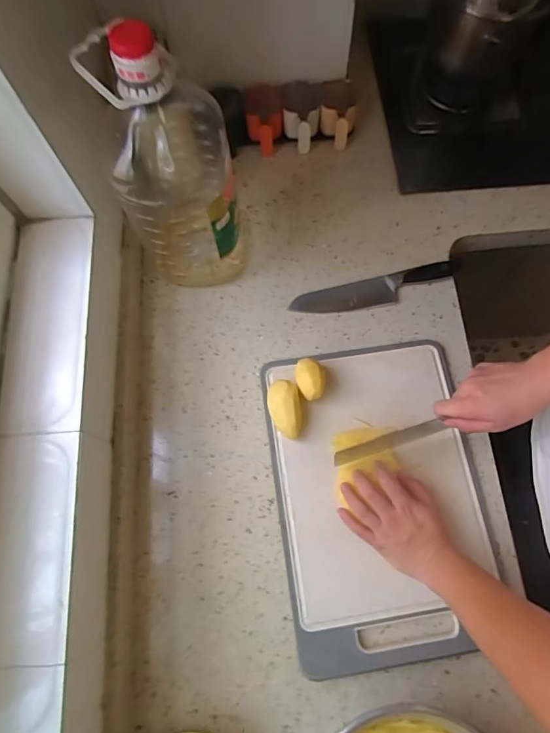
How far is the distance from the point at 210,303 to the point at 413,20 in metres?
0.78

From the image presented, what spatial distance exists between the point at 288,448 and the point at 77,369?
0.956ft

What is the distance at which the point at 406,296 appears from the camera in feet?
2.31

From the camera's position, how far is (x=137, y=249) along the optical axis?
69.6 centimetres

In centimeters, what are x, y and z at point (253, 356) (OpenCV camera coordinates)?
(-3.3, -1.6, 68.1)

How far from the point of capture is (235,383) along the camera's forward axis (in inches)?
26.27

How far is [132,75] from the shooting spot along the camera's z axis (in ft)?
1.45

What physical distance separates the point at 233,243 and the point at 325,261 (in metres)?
0.17

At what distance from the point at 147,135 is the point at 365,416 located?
0.45 m

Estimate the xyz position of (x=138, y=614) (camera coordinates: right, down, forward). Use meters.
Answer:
(-0.177, 0.324, 0.560)

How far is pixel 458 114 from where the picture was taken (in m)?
0.79

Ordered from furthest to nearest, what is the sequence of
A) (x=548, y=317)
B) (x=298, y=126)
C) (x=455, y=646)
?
(x=548, y=317) → (x=298, y=126) → (x=455, y=646)

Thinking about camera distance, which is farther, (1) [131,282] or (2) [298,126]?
(2) [298,126]

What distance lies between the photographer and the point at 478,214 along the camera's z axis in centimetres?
74.6

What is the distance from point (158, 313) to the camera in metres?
0.71

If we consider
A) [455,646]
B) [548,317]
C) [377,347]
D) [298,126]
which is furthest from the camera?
[548,317]

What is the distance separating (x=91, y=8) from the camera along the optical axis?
0.65 m

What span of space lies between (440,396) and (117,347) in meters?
0.48

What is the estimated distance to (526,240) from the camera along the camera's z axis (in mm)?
764

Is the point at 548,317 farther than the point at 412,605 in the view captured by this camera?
Yes

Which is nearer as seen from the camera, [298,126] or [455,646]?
[455,646]

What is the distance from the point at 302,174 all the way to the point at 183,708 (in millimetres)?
834

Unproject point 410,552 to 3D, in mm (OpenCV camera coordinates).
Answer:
(173, 237, 529)
